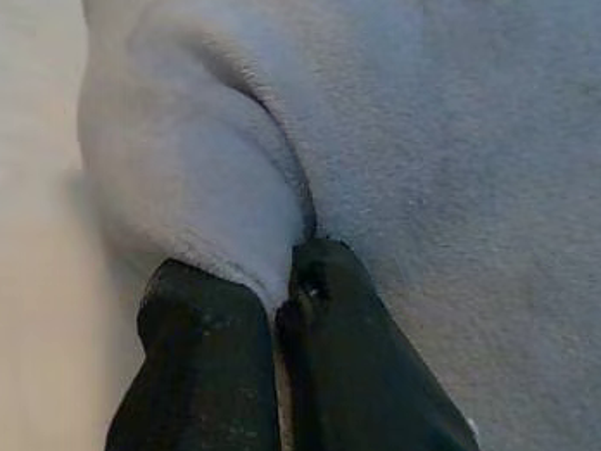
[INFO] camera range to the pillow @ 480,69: 11.2 cm
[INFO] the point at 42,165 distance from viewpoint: 47.3 cm
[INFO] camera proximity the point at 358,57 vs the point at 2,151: the point at 358,57
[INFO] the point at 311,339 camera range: 7.3 cm
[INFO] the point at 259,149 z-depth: 9.6 cm
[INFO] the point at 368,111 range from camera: 10.3 cm
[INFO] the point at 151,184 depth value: 9.0 cm
